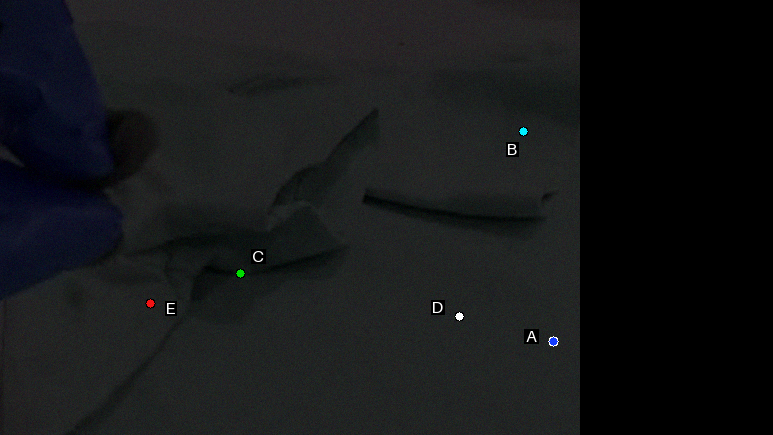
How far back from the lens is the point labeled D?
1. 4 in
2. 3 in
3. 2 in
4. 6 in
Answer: 4. 6 in
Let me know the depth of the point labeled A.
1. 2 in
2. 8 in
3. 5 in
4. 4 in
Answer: 3. 5 in
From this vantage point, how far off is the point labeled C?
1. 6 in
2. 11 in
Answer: 1. 6 in
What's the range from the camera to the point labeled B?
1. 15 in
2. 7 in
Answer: 2. 7 in
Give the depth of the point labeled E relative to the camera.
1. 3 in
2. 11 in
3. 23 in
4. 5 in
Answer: 4. 5 in
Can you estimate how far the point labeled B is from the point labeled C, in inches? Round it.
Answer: 3 in
